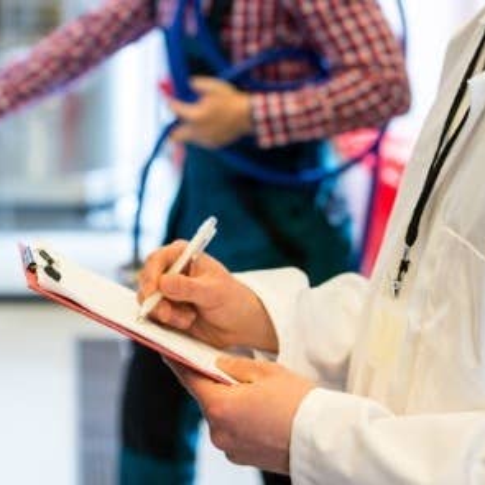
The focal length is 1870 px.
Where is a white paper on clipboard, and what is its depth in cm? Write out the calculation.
Position in the image: (115, 309)
Endpoints: (22, 255), (235, 380)
Apparent size = sqrt((235 - 22)**2 + (380 - 255)**2) = 247 px
Actual size ~ 25.5 cm
Depth = focal length * actual size / apparent size = 1870 * 25.5 / 247 = 193.1 cm
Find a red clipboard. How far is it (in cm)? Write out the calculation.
Position in the image: (107, 321)
Endpoints: (20, 257), (234, 383)
Apparent size = sqrt((234 - 20)**2 + (383 - 257)**2) = 248 px
Actual size ~ 25.0 cm
Depth = focal length * actual size / apparent size = 1870 * 25.0 / 248 = 188.5 cm
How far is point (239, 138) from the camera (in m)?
2.790
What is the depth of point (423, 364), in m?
1.876
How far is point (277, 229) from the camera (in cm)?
279.6
